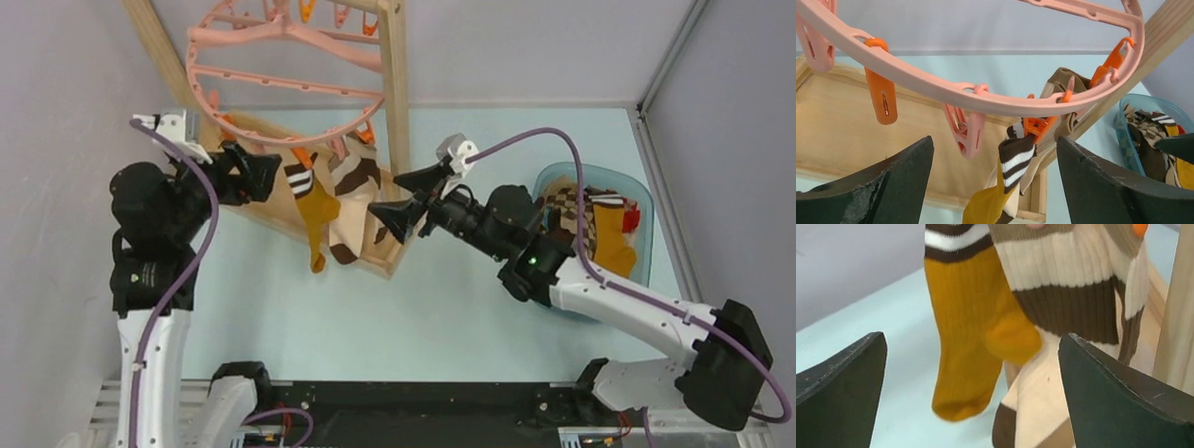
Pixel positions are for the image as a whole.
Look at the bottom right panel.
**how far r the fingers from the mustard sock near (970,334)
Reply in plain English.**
Distance from the fingertips to the mustard sock near (970,334): 19.4 centimeters.

